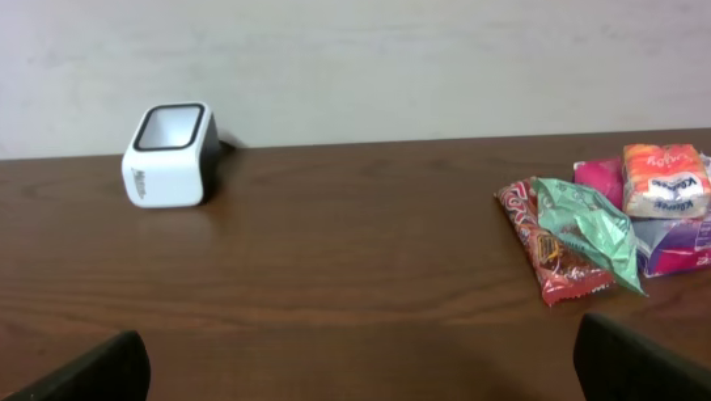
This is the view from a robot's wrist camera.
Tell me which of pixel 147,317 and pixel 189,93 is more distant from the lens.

Pixel 189,93.

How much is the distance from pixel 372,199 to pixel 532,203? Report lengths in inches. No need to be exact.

7 inches.

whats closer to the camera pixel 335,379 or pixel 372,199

Pixel 335,379.

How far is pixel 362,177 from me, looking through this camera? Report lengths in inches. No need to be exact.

21 inches.

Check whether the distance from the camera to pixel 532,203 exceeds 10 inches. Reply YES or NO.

YES.

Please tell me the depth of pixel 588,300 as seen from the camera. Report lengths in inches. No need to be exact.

13 inches.

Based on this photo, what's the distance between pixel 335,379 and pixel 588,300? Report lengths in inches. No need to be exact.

8 inches.

